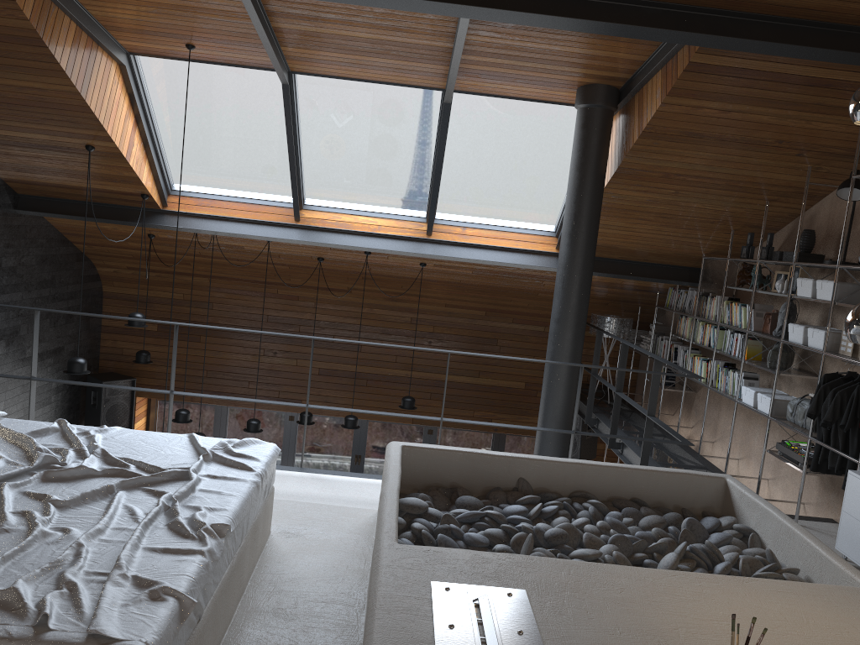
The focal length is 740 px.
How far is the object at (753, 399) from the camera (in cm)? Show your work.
Edges: (741, 388), (787, 394)
Physical size ≈ 36.9 cm
Apparent size = √((787 - 741)² + (394 - 388)²) = 46 px
Depth = focal length · physical size / apparent size = 740 · 36.9 / 46 = 593.6 cm
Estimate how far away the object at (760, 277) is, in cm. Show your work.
Edges: (760, 264), (760, 289)
Physical size ≈ 20.7 cm
Apparent size = 289 - 264 = 25 px
Depth = focal length · physical size / apparent size = 740 · 20.7 / 25 = 612.7 cm
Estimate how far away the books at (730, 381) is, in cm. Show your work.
Edges: (733, 369), (733, 396)
Physical size ≈ 24.1 cm
Apparent size = 396 - 369 = 27 px
Depth = focal length · physical size / apparent size = 740 · 24.1 / 27 = 660.5 cm
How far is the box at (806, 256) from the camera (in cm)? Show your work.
Edges: (782, 256), (824, 258)
Physical size ≈ 32.2 cm
Apparent size = √((824 - 782)² + (258 - 256)²) = 42 px
Depth = focal length · physical size / apparent size = 740 · 32.2 / 42 = 567.3 cm
